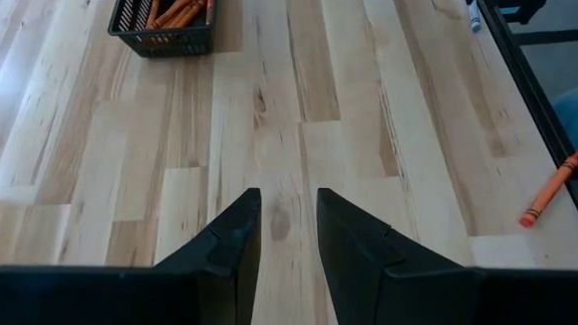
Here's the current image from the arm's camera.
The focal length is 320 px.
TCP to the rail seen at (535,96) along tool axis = 0.223 metres
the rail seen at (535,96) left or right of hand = right
